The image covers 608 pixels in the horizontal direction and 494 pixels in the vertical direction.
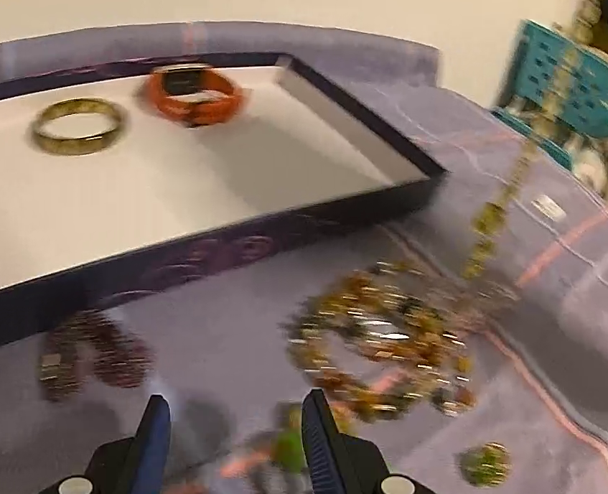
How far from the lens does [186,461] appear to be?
13.1 cm

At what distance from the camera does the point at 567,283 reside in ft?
0.933

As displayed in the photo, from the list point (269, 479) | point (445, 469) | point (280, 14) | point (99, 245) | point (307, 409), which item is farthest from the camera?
point (280, 14)

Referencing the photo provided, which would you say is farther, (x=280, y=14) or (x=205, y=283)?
(x=280, y=14)

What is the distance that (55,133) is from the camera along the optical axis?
0.242 meters

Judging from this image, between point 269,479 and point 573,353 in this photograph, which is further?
point 573,353

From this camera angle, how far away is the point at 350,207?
232 millimetres

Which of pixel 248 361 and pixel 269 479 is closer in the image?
pixel 269 479

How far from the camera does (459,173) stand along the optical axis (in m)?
0.360

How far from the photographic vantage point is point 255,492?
13.0cm

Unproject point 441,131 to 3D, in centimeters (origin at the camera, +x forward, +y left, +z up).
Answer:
(42.1, -14.1, 11.7)

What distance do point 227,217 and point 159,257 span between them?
69 mm

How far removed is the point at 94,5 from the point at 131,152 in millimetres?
180

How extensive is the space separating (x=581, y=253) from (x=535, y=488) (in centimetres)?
24.3

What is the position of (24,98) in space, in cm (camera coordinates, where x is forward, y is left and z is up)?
(24.2, 18.3, 10.7)

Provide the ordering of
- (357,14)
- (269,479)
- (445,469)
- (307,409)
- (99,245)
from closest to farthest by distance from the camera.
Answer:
(307,409), (269,479), (445,469), (99,245), (357,14)

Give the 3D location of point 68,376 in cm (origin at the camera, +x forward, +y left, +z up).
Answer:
(13.8, 8.5, -4.6)

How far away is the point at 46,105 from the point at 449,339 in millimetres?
289

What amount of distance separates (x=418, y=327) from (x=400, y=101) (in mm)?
318

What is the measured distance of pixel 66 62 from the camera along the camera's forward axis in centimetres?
30.0

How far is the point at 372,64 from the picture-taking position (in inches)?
21.30

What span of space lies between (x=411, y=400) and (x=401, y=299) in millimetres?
55

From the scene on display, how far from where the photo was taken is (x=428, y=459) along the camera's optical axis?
0.157m
